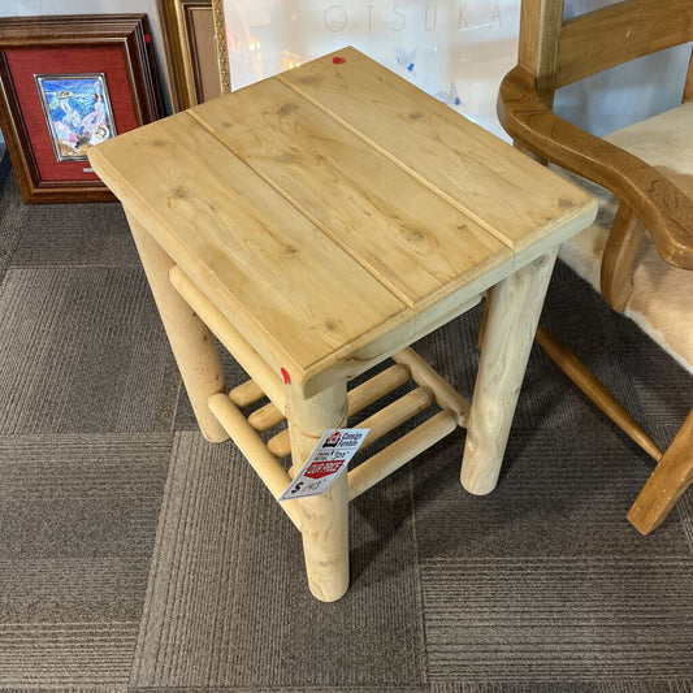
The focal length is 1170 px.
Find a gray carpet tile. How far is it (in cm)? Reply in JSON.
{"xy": [267, 593], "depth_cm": 187.4}
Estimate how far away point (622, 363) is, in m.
2.192
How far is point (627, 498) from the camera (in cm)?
198.8
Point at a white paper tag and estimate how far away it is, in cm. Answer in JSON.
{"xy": [325, 462], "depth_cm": 151.6}
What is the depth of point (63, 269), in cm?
240.1
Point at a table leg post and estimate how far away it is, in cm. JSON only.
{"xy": [502, 369], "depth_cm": 171.4}
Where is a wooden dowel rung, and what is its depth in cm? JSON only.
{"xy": [373, 420], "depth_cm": 188.6}
